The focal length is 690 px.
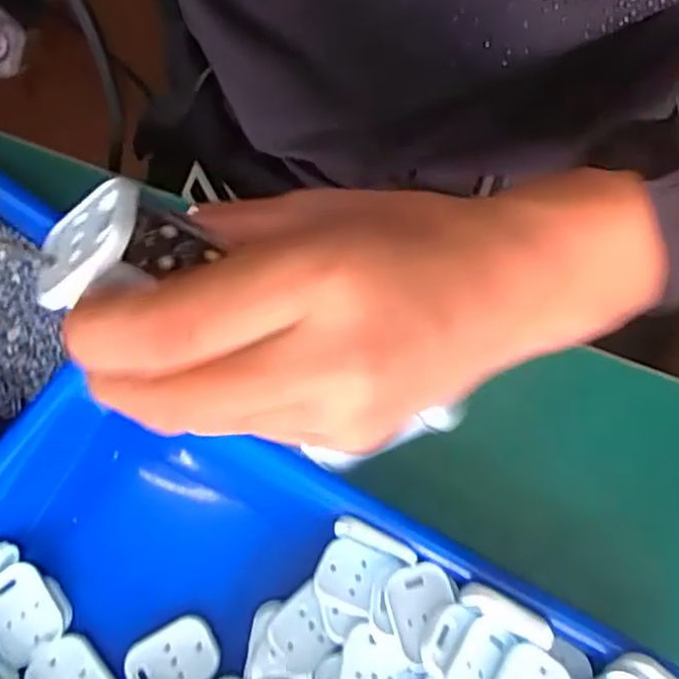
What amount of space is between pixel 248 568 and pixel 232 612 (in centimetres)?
2.1

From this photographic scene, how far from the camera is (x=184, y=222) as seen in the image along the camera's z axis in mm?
213

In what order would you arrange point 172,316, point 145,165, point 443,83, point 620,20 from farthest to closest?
point 145,165, point 443,83, point 620,20, point 172,316

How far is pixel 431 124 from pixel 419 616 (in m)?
0.22

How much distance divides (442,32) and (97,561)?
28.3cm

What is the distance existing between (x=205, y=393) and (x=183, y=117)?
29.9 cm

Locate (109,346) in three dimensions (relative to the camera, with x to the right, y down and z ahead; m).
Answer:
(-0.054, 0.001, 0.170)

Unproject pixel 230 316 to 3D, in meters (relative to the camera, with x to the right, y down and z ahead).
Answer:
(-0.026, -0.006, 0.167)

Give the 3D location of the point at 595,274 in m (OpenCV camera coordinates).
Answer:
(0.083, -0.021, 0.215)

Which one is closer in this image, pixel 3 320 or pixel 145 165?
pixel 3 320

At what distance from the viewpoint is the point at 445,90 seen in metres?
0.29

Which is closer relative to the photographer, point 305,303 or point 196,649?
point 305,303

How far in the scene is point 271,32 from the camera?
0.32 m

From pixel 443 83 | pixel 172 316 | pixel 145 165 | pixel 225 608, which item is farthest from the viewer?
pixel 145 165

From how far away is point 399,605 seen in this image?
297 millimetres

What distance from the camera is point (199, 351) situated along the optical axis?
166 millimetres

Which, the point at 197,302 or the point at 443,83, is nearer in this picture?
the point at 197,302

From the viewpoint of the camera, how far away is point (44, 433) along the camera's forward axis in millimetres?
327

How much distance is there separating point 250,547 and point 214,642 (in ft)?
0.14

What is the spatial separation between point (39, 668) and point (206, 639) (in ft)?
0.23

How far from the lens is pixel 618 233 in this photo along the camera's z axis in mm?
213

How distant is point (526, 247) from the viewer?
0.682ft

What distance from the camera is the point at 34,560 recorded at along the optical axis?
331 millimetres
